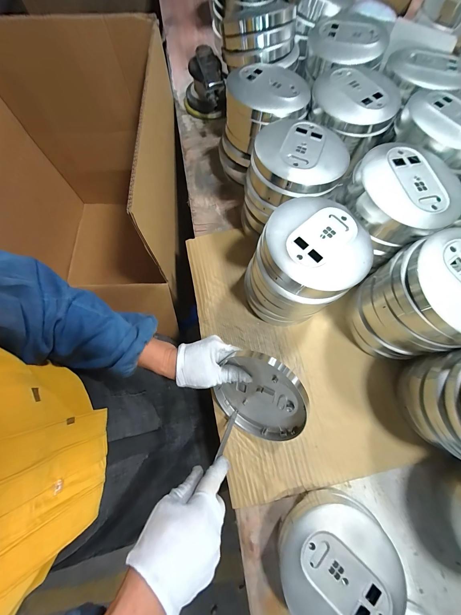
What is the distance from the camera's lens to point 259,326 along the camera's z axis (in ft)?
1.392

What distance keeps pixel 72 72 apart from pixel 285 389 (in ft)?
2.611

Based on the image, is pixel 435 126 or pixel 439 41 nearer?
pixel 435 126

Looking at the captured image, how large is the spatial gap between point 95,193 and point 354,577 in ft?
3.767

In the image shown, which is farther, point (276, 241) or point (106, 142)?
point (106, 142)

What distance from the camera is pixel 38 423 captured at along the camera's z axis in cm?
21.9

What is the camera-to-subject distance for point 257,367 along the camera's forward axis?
0.329 m

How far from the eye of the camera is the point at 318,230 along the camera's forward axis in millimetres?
300

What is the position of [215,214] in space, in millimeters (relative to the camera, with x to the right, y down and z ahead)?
(-30, -190, 498)

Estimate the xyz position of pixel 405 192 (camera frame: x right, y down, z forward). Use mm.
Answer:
(215, -141, 298)

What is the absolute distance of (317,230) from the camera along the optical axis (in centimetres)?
30.0

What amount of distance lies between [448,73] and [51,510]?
76.9 centimetres

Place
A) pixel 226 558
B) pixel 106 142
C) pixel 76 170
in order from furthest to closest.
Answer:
pixel 226 558
pixel 76 170
pixel 106 142

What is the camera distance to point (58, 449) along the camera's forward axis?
24.1cm

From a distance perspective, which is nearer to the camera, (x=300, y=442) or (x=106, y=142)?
(x=300, y=442)

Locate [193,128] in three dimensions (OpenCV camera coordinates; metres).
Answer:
(-0.086, -0.416, 0.565)

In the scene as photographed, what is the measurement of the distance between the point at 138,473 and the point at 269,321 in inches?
12.80

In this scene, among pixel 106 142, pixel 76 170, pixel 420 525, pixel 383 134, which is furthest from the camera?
pixel 76 170

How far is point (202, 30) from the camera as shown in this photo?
69.1 centimetres

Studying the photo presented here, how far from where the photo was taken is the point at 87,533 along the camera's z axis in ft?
1.098

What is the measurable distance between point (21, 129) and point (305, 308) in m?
0.901

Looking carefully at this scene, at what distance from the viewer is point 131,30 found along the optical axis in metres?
0.469

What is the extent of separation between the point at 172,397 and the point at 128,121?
28.56 inches
